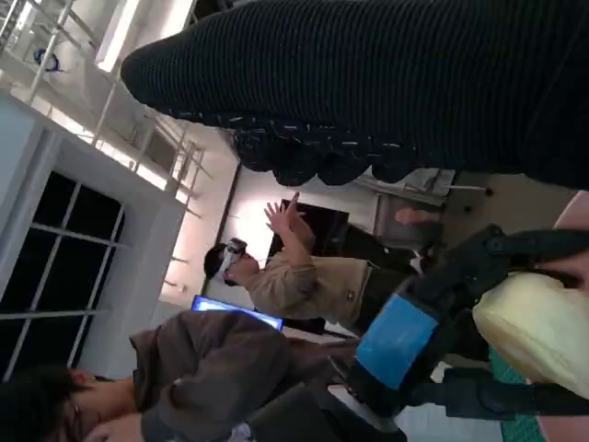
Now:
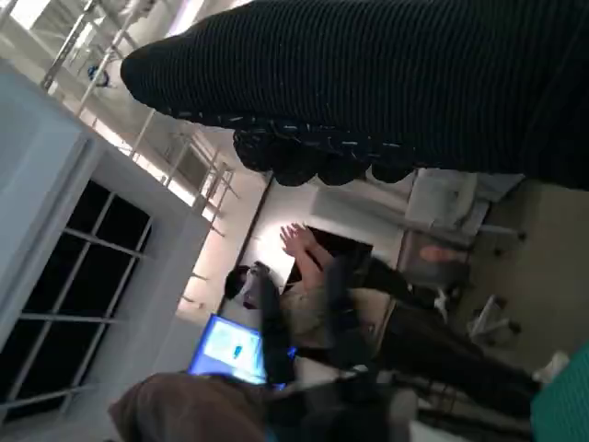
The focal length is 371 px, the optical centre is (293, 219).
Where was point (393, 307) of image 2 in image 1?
[369, 273]
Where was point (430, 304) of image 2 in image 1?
[406, 265]
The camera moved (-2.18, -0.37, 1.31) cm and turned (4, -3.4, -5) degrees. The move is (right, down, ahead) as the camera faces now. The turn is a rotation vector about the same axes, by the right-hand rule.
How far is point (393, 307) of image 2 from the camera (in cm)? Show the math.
In image 1: (369, 273)
Lens distortion: small
With the camera's turn undone = (369, 273) rotated by (-4, 3.4, 5) degrees = (387, 308)
Shift in x = 387 - 393 = -6 px, too small to triangulate
Depth ≈ 163.5 cm
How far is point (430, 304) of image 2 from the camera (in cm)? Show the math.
In image 1: (406, 265)
Lens distortion: small
With the camera's turn undone = (406, 265) rotated by (-4, 3.4, 5) degrees = (426, 304)
Shift in x = 426 - 430 = -4 px, too small to triangulate
Depth ≈ 252.5 cm
